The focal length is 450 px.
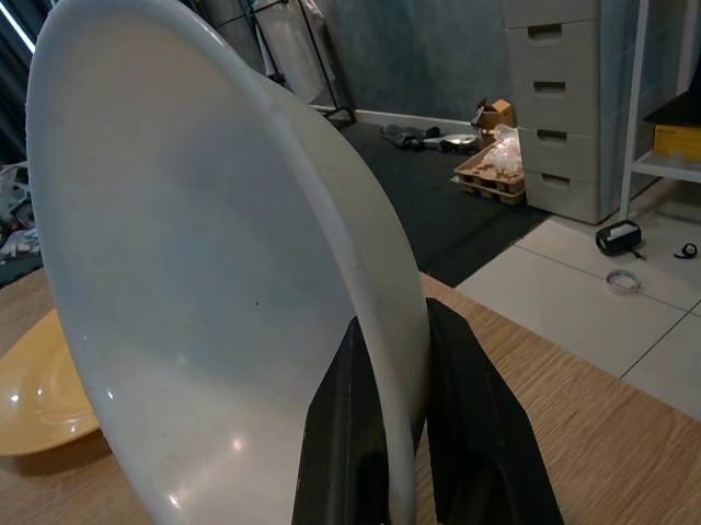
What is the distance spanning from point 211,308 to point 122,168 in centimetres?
5.4

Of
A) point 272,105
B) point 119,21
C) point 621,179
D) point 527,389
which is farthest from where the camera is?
point 621,179

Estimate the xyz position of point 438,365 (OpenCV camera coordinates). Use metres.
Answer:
(0.015, 0.018, 0.077)

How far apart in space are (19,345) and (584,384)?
0.43 m

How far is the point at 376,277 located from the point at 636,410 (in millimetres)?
183

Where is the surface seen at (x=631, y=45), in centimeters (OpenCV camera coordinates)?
(66.3, -50.6, 105.5)

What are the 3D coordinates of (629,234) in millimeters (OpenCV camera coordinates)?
(708, -61, 1135)

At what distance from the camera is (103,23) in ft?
0.28

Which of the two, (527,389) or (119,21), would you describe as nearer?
(119,21)

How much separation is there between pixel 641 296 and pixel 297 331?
114.3 centimetres

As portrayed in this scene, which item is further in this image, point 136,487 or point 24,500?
point 24,500

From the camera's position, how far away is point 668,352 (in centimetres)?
92.6

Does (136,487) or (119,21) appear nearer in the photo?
(119,21)

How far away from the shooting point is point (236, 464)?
0.486 feet

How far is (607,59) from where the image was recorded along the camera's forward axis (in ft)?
3.39

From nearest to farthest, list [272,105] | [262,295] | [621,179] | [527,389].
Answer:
[272,105] → [262,295] → [527,389] → [621,179]

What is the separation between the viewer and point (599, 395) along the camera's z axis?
200mm

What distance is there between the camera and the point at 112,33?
87 millimetres

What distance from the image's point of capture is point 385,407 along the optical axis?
0.06m

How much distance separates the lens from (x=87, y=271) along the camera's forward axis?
164 mm

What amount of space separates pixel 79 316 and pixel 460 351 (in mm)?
152

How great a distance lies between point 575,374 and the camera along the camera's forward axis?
0.21m

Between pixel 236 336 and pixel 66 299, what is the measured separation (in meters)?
0.07
